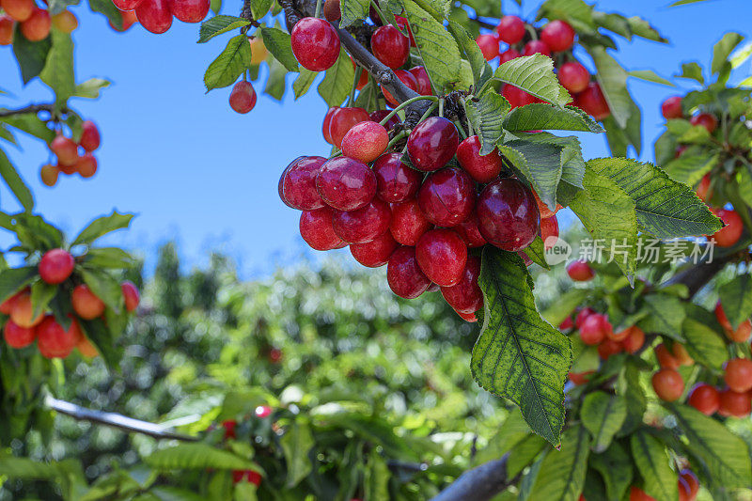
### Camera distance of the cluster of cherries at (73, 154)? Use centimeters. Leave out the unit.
73.7

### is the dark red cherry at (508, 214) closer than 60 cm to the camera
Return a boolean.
true

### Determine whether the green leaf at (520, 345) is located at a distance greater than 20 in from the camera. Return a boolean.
false

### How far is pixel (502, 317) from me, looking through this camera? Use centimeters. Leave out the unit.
29.8

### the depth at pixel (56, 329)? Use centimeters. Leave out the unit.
65.8

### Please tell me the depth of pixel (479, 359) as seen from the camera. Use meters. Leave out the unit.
0.294

